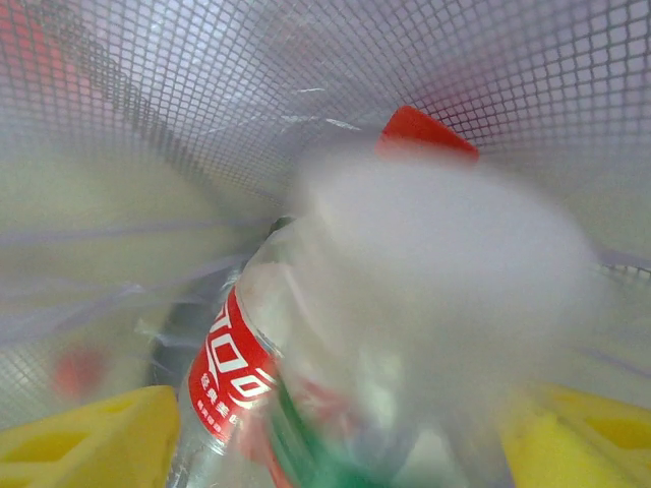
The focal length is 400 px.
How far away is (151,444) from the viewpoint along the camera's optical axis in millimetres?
81

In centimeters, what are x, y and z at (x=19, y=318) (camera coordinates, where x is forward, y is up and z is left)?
(25.5, -4.8, 20.1)

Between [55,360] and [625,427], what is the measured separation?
0.324 m

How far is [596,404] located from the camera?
7.4cm

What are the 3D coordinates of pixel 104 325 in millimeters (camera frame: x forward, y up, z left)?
(275, -57, 157)

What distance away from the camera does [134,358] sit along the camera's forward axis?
28.0cm

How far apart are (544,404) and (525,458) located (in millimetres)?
14

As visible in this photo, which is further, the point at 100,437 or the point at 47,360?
the point at 47,360

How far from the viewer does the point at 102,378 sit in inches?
11.05

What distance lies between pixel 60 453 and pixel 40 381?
0.873 ft

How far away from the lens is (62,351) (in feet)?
0.903

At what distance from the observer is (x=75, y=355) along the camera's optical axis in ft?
0.919

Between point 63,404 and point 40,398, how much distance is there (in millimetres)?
21

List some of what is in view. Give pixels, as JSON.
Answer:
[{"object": "blurred red-capped bottle", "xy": [426, 264]}, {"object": "red-labelled bottle", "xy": [229, 376]}]

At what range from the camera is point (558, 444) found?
68mm

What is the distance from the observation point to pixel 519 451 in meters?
0.083
